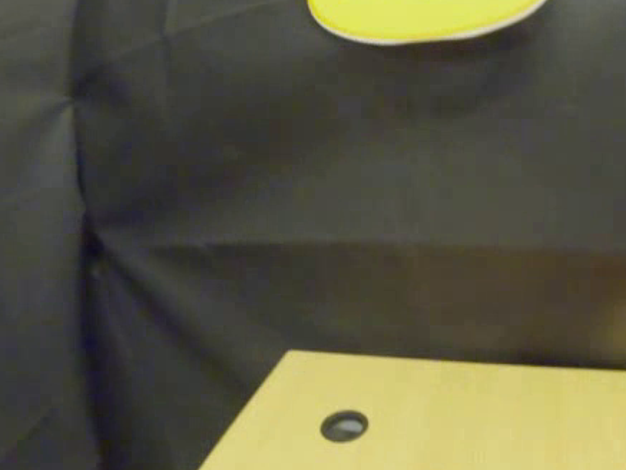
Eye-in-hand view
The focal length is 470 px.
Looking through the camera, the pale wooden tabletop @ <467, 423> is about 44.3 centimeters away.
When the spot at pixel <208, 151> and the spot at pixel <244, 459> are compared by camera distance, the farther is the spot at pixel <208, 151>.
The camera sees the spot at pixel <506, 63> at a depth of 44.0 centimeters.
The direct distance between the spot at pixel <619, 421> and the spot at pixel <417, 462> works out to 23.5 centimeters.
The distance from the spot at pixel <595, 189> to the spot at pixel <208, 151> is 49.5 centimeters.
Comparing the spot at pixel <282, 155> with the spot at pixel <619, 421>, the nearer to the camera is the spot at pixel <619, 421>.
The real-world distance between the spot at pixel <282, 155> and the pale wooden tabletop @ <467, 423> is approximately 43.3 centimeters.
The camera sees the spot at pixel <595, 189> at a depth of 41.4 centimeters.
